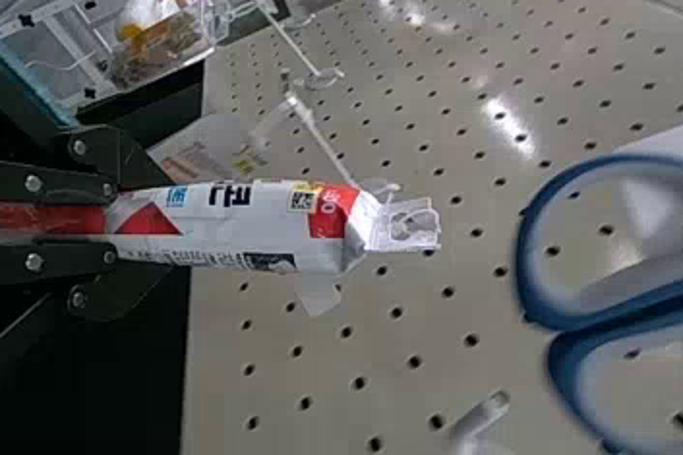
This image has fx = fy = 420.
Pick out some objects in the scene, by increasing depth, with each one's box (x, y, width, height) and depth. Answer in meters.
clear plastic container: [108, 0, 122, 91]; 0.356 m
white plastic hook: [257, 6, 87, 83]; 0.415 m

